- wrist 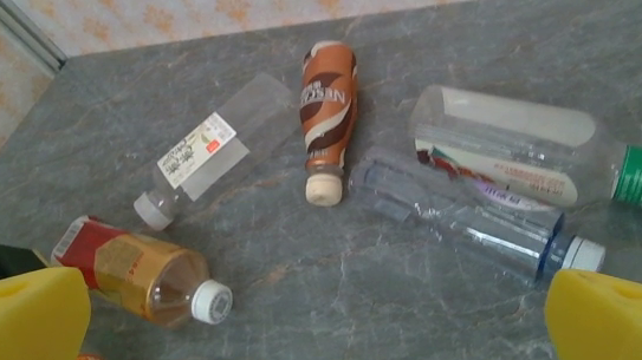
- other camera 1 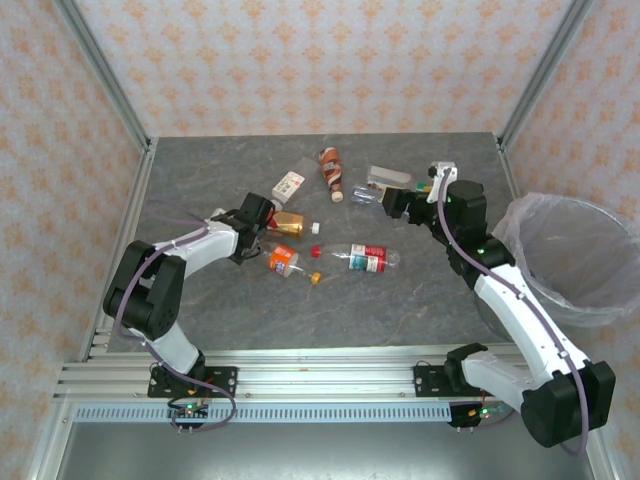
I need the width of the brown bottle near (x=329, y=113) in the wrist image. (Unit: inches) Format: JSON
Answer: {"answer_in": 1.9}
